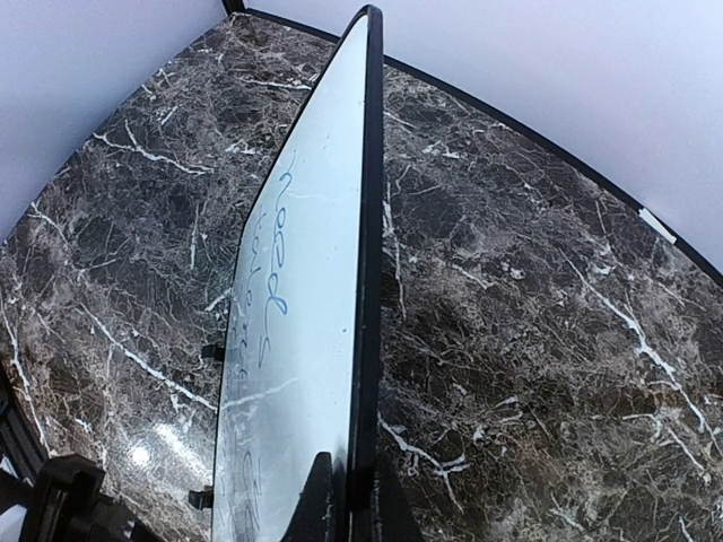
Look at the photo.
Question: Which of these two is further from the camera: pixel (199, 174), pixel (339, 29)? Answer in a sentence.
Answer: Between pixel (199, 174) and pixel (339, 29), the greater distance from the camera belongs to pixel (339, 29).

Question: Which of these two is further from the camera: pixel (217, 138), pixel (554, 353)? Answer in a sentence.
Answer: Between pixel (217, 138) and pixel (554, 353), the greater distance from the camera belongs to pixel (217, 138).

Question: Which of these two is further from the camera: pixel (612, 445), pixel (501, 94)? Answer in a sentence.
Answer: Between pixel (612, 445) and pixel (501, 94), the greater distance from the camera belongs to pixel (501, 94).

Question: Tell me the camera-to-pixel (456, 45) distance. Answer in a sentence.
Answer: In this image, the depth of pixel (456, 45) is roughly 0.421 m.

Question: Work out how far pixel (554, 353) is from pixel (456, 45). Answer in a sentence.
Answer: From pixel (554, 353) to pixel (456, 45) it is 0.382 m.

